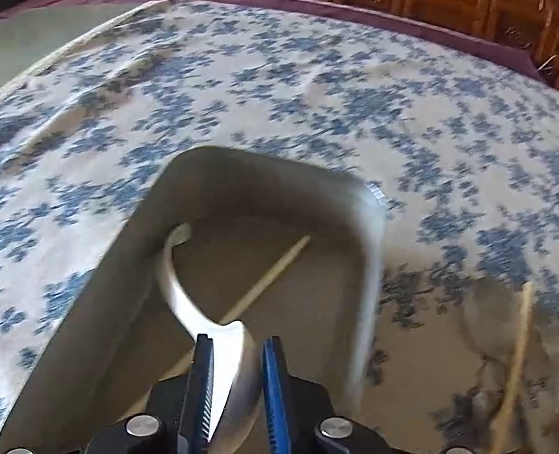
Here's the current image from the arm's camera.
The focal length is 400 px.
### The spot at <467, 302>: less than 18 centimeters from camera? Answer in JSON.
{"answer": false}

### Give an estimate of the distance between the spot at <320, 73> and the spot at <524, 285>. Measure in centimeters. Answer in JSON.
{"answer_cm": 31.7}

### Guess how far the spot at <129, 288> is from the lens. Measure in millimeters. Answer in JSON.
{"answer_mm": 198}

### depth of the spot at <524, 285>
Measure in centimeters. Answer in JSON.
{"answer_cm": 25.1}

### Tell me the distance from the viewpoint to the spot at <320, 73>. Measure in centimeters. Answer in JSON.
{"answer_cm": 44.3}

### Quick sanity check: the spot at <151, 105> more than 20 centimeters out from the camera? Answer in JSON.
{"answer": true}

